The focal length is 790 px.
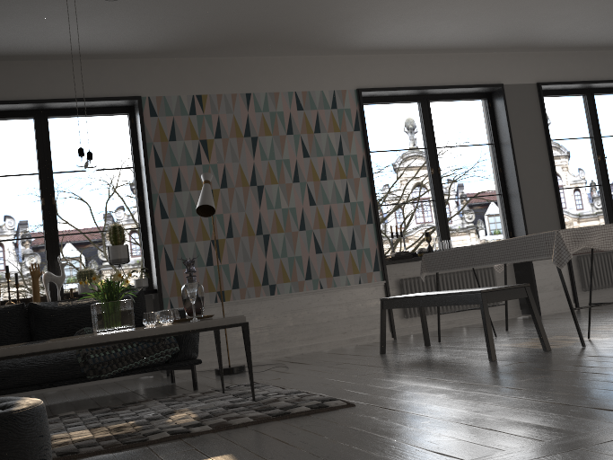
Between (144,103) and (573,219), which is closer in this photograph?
(144,103)

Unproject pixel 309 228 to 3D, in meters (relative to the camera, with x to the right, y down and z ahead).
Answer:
(0.03, -0.02, 7.96)

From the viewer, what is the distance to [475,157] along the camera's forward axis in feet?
149

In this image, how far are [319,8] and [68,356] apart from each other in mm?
3548

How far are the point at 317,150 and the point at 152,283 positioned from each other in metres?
2.12

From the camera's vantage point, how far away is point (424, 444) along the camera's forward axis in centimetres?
291

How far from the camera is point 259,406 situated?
14.1 ft

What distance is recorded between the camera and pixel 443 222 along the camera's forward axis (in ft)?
28.7

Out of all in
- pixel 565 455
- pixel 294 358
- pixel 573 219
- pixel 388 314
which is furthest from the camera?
pixel 573 219

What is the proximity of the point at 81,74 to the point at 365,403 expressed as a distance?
4699mm

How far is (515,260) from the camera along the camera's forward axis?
5815 millimetres

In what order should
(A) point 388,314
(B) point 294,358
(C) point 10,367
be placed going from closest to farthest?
1. (C) point 10,367
2. (B) point 294,358
3. (A) point 388,314

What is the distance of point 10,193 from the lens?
36.3 metres

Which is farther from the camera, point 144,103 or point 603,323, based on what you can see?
point 144,103

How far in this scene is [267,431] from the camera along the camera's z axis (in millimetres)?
3612

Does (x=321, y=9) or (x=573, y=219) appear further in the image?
(x=573, y=219)

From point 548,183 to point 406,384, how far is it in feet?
16.8

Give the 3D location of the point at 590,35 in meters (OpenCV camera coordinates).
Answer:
(3.17, -2.17, 8.80)

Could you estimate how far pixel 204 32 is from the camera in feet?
23.2

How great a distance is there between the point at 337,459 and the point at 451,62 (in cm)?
669

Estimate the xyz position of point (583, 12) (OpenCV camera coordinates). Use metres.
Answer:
(2.79, -2.19, 7.91)

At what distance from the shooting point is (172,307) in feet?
24.3

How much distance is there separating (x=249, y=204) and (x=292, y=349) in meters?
1.46
